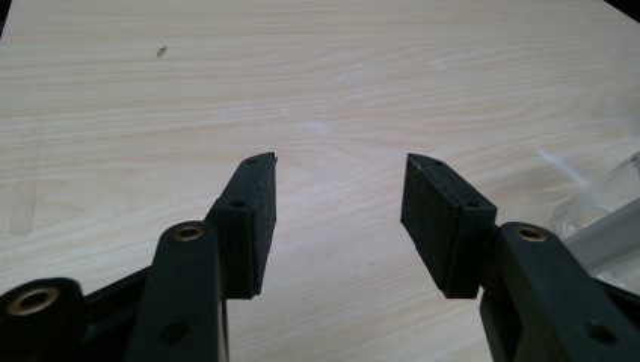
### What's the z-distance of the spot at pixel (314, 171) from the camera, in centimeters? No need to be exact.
23 cm

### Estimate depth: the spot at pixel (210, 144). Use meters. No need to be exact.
0.23 m

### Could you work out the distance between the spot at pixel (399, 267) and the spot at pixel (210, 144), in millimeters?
148 mm

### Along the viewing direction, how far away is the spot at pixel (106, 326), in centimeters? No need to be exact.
6 cm

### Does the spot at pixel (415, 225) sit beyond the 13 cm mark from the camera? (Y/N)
N

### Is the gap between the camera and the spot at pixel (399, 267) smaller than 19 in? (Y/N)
Y

